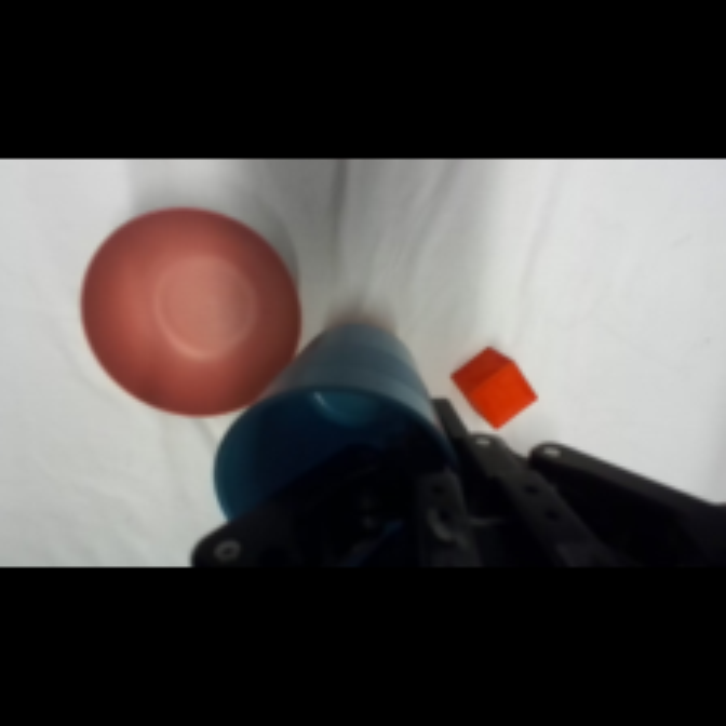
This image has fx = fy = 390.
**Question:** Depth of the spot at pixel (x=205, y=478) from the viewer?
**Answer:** 434 mm

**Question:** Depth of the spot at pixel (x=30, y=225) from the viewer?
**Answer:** 335 mm

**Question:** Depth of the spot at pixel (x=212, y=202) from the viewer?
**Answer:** 353 mm

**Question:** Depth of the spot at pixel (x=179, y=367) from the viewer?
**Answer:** 379 mm

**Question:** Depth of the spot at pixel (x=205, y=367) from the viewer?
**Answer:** 388 mm

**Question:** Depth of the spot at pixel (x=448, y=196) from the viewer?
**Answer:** 385 mm

